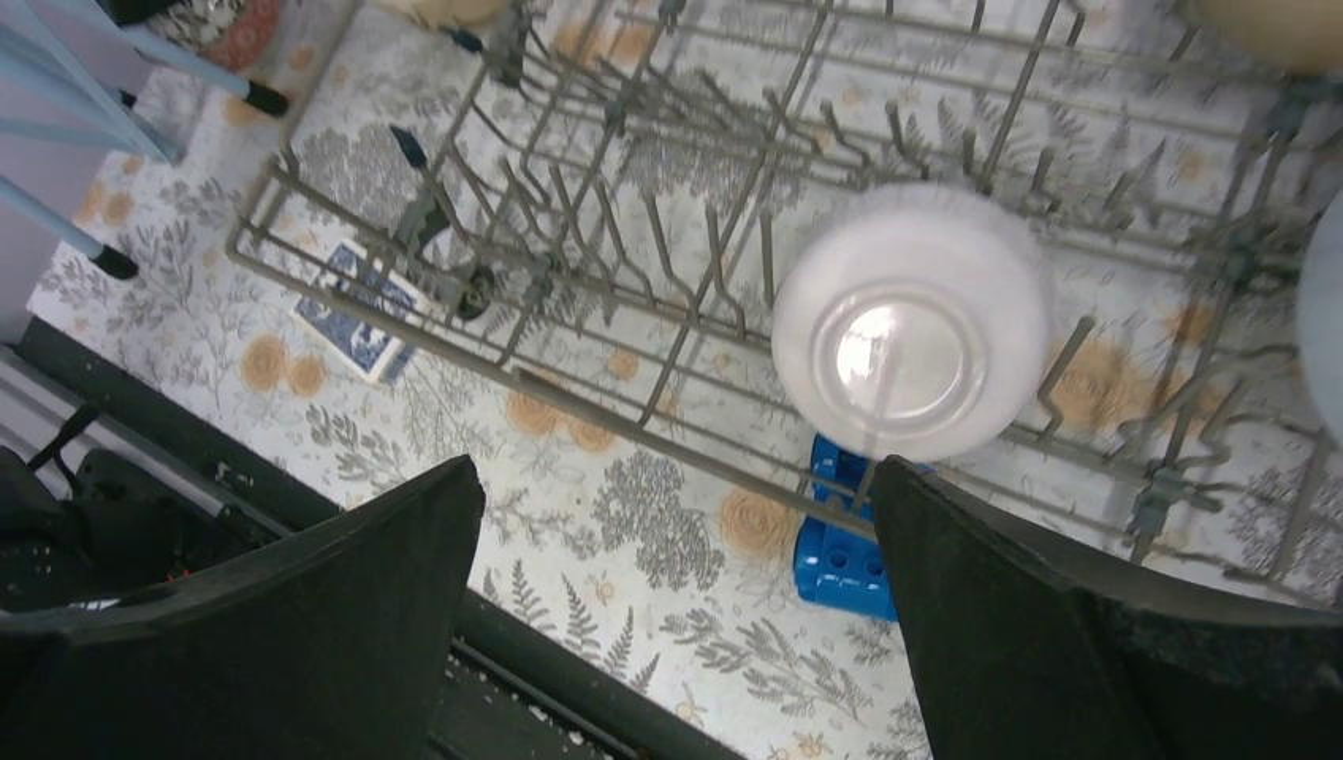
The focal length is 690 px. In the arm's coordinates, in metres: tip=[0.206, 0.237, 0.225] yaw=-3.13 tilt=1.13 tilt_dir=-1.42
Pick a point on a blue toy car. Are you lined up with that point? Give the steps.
Blue toy car: at (840, 547)
Spot straight below the gripper: (799, 517)
Error right in the picture ≈ 0.022 m
Error up in the picture ≈ -0.014 m
Picture right, in the arm's axes = (cos(yaw), sin(yaw)) = (cos(-3.13), sin(-3.13)) = (-1.000, -0.012)
Picture up, in the arm's axes = (-sin(yaw), cos(yaw)) = (0.012, -1.000)
Move = error right · picture right + error up · picture up = 0.022 · (-1.000, -0.012) + (-0.014) · (0.012, -1.000) = (-0.022, 0.014) m
Goal = tip + move = (0.206, 0.237) + (-0.022, 0.014) = (0.184, 0.251) m
Distance to move = √((-0.022)² + 0.014²) = 0.026 m
Lined up (within 0.02 m)? 0.026 ≥ 0.02, so no
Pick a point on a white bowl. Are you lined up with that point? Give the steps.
White bowl: at (911, 325)
Spot straight below the gripper: (799, 517)
Error right in the picture ≈ 0.056 m
Error up in the picture ≈ 0.058 m
Picture right, in the arm's axes = (cos(yaw), sin(yaw)) = (cos(-3.13), sin(-3.13)) = (-1.000, -0.012)
Picture up, in the arm's axes = (-sin(yaw), cos(yaw)) = (0.012, -1.000)
Move = error right · picture right + error up · picture up = 0.056 · (-1.000, -0.012) + 0.058 · (0.012, -1.000) = (-0.055, -0.059) m
Goal = tip + move = (0.206, 0.237) + (-0.055, -0.059) = (0.151, 0.178) m
Distance to move = √((-0.055)² + (-0.059)²) = 0.081 m
Lined up (within 0.02 m)? 0.081 ≥ 0.02, so no
